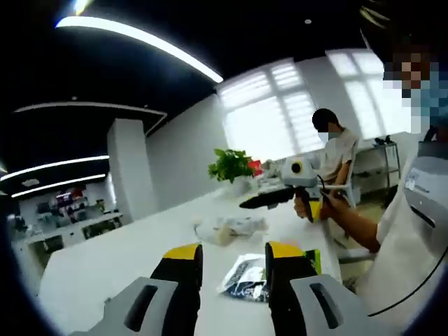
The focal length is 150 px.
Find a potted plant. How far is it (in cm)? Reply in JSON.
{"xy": [231, 167], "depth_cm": 110.0}
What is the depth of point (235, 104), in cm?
258.8
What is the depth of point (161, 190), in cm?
353.2
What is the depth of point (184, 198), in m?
3.213
